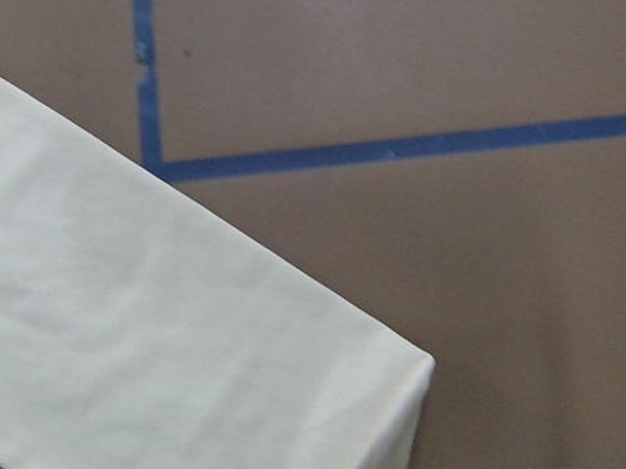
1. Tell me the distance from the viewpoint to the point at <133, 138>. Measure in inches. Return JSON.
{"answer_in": 12.2}
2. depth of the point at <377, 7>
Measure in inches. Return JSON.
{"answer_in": 12.3}
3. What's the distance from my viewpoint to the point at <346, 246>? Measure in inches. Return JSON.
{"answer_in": 11.9}
